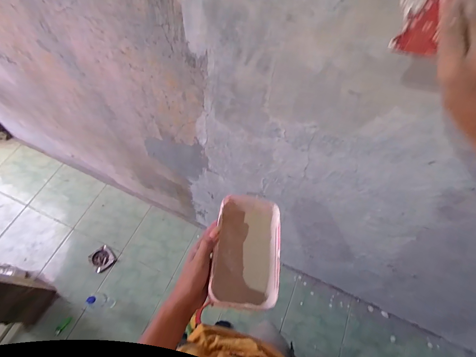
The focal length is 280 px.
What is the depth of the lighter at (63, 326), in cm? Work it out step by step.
Edge pixels: (72, 317), (54, 334)
True size ≈ 11.3 cm
Size in pixels = √((72 − 54)² + (334 − 317)²) = 25 px
Depth = focal length × true size / size in pixels = 280 × 11.3 / 25 = 126.6 cm
